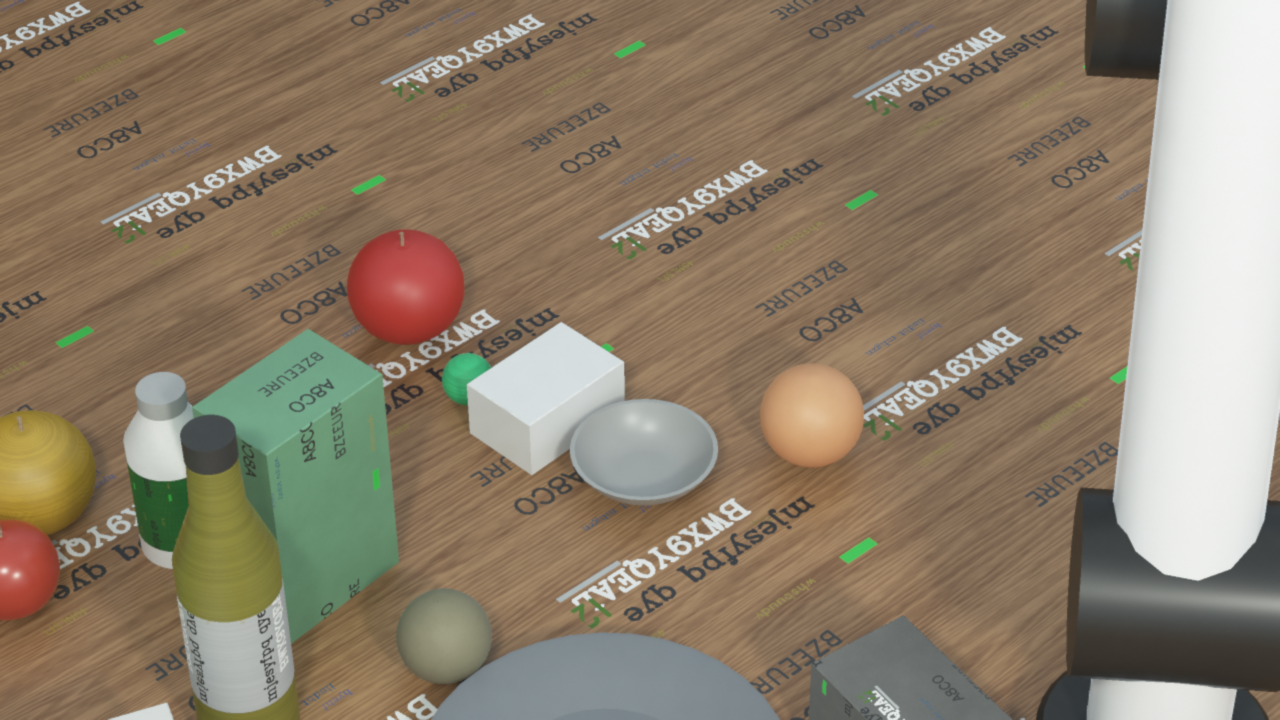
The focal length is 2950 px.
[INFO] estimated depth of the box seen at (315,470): 173 cm
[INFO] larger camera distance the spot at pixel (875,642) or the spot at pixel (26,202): the spot at pixel (26,202)
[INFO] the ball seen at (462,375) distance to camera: 193 cm
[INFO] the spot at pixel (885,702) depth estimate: 165 cm
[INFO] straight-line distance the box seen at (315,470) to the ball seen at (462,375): 22 cm
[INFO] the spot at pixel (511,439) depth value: 190 cm
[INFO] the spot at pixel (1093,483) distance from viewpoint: 189 cm
